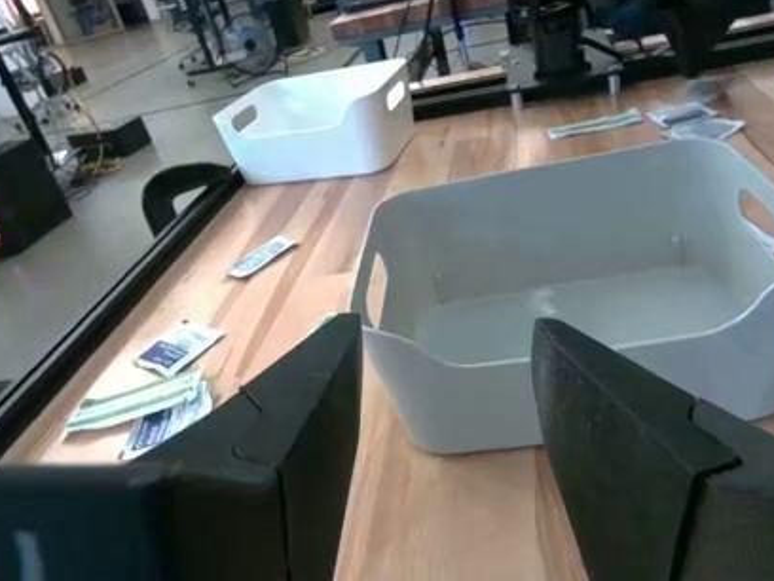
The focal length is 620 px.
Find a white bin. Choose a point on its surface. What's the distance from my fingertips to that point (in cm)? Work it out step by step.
Where the fingertips would meet: at (460, 352), depth: about 11.0 cm
White bin: at (346, 114), depth: about 60.5 cm
Forward = object depth - fingertip depth = 60.5 - 11.0 = 49.5 cm
Right of the fingertips: about -6.7 cm
Down from the fingertips: about -14.7 cm
Total distance = sqrt(forward^2 + right^2 + down^2) = sqrt(49.5^2 + (-6.7)^2 + (-14.7)^2) = 52.1 cm
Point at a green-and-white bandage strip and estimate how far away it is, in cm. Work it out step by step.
Position in the image: (109, 411)
Opposite edges: (68, 421), (198, 385)
Span in pixels = sqrt((198 - 68)^2 + (421 - 385)^2) = 135 px
Physical span: about 8.9 cm
Distance = focal length * physical span / span in pixels = 620 * 8.9 / 135 = 40.9 cm
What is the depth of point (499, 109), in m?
0.721
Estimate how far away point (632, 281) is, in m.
0.371
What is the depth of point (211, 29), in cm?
396.0
